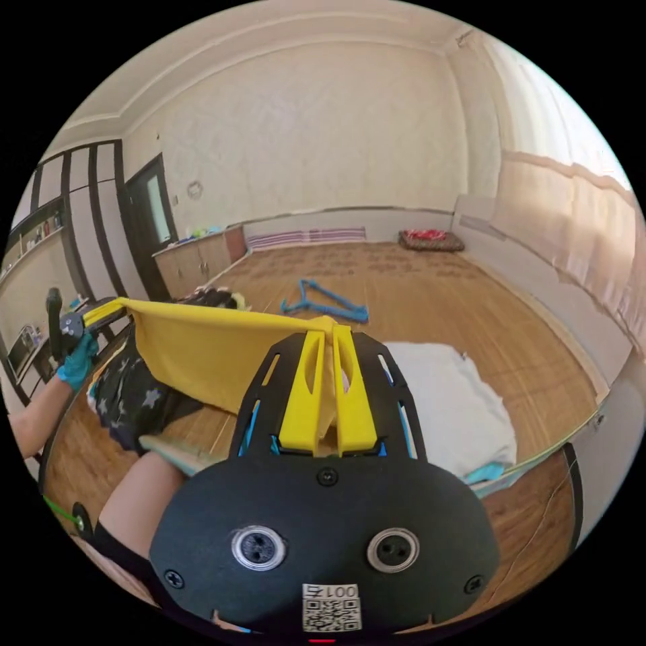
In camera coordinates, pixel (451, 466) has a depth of 176 mm.
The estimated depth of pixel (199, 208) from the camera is 1655 mm.
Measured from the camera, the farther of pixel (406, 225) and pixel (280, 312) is pixel (406, 225).
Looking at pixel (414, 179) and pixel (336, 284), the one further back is pixel (414, 179).
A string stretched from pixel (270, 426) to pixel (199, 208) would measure 2599 mm.
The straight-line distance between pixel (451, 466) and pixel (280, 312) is 722 mm.
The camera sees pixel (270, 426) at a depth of 63 mm.
